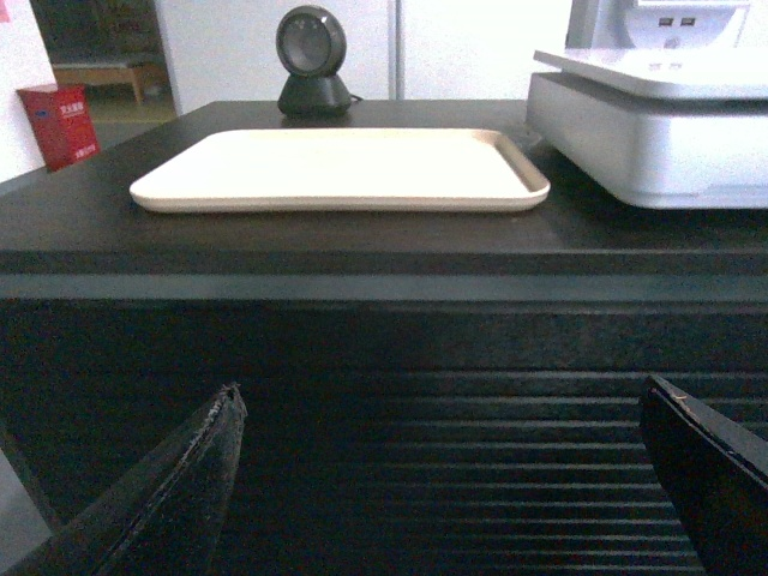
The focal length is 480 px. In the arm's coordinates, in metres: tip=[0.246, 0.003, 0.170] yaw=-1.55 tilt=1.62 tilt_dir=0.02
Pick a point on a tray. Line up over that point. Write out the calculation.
Tray: at (473, 179)
Going straight down, the gripper lands at: (428, 566)
Gap right in the image ≈ 0.059 m
Gap up in the image ≈ 0.327 m
Image right, in the arm's axes = (cos(yaw), sin(yaw)) = (cos(-1.55), sin(-1.55)) = (0.021, -1.000)
Image up, in the arm's axes = (-sin(yaw), cos(yaw)) = (1.000, 0.021)
Move = gap right · image right + gap up · image up = 0.059 · (0.021, -1.000) + 0.327 · (1.000, 0.021) = (0.328, -0.052) m
Goal = tip + move = (0.246, 0.003) + (0.328, -0.052) = (0.574, -0.049) m
Distance to move = √(0.328² + (-0.052)²) = 0.332 m
Lined up before the move (within 0.02 m)? 0.332 ≥ 0.02, so no
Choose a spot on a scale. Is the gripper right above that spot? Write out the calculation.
Scale: at (665, 126)
Going straight down, the gripper lands at: (428, 566)
Gap right in the image ≈ 0.147 m
Gap up in the image ≈ 0.210 m
Image right, in the arm's axes = (cos(yaw), sin(yaw)) = (cos(-1.55), sin(-1.55)) = (0.021, -1.000)
Image up, in the arm's axes = (-sin(yaw), cos(yaw)) = (1.000, 0.021)
Move = gap right · image right + gap up · image up = 0.147 · (0.021, -1.000) + 0.210 · (1.000, 0.021) = (0.213, -0.143) m
Goal = tip + move = (0.246, 0.003) + (0.213, -0.143) = (0.459, -0.140) m
Distance to move = √(0.213² + (-0.143)²) = 0.257 m
Lined up (within 0.02 m)? 0.257 ≥ 0.02, so no
